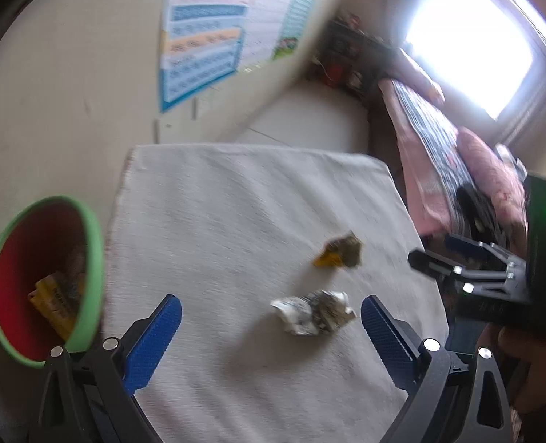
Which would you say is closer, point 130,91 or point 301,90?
point 130,91

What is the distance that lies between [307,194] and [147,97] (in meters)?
0.42

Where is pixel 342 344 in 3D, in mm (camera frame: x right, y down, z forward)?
(88, 154, 243)

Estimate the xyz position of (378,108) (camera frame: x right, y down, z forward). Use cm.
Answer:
(92.2, -100.5, 162.9)

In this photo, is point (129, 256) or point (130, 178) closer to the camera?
point (129, 256)

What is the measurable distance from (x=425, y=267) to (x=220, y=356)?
21.5 cm

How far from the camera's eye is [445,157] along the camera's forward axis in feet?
2.03

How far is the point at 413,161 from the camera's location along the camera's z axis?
0.66 metres

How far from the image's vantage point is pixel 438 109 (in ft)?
4.65

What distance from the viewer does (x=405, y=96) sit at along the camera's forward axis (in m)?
1.11

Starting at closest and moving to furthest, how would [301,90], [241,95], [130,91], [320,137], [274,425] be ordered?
[274,425] → [130,91] → [241,95] → [320,137] → [301,90]

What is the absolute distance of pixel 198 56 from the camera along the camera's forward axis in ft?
1.53

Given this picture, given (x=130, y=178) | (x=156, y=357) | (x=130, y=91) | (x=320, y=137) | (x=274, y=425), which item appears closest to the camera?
(x=156, y=357)

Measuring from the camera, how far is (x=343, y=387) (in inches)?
8.28

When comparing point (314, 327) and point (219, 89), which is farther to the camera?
point (219, 89)

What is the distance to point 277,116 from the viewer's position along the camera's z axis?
1.33 meters

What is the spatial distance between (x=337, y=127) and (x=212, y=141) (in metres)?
0.98

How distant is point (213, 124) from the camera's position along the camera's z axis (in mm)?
801

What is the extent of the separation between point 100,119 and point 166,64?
0.20 m

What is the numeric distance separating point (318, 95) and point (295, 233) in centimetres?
186.7

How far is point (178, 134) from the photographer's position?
2.003ft

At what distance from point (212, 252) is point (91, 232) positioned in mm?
156

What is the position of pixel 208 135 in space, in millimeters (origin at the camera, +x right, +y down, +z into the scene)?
(-252, -343, 809)
